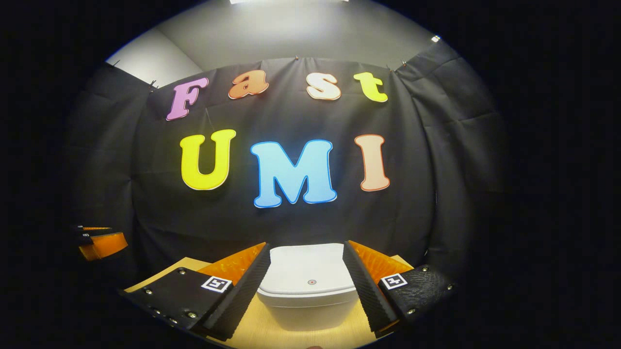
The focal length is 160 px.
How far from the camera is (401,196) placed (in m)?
0.702

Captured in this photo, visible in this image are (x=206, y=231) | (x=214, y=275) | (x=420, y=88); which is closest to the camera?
(x=214, y=275)

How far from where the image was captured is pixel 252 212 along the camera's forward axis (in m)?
0.599

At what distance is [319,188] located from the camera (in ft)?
2.089

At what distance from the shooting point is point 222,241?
570 mm

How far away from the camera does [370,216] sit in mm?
681

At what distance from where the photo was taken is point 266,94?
24.91 inches

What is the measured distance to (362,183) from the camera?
67.7cm

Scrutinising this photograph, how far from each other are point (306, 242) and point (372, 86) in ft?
3.358

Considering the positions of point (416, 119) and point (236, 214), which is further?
point (416, 119)

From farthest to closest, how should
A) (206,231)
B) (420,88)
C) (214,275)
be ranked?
(420,88)
(206,231)
(214,275)

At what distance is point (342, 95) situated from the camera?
2.249 ft

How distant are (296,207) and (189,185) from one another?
0.501m

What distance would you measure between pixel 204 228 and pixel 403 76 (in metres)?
1.599

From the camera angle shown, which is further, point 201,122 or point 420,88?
point 420,88

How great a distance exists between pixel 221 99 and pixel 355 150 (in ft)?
2.397

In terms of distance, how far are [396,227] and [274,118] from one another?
86.9cm

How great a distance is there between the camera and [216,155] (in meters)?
0.585

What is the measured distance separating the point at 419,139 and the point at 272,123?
0.799 meters

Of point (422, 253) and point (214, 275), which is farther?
point (422, 253)

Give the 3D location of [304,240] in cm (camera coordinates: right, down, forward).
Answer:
(-1.5, 30.8, 62.7)

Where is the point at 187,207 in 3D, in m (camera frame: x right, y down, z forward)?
(-0.561, 0.154, 0.544)

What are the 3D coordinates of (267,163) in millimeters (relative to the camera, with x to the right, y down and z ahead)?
(-167, -70, 608)
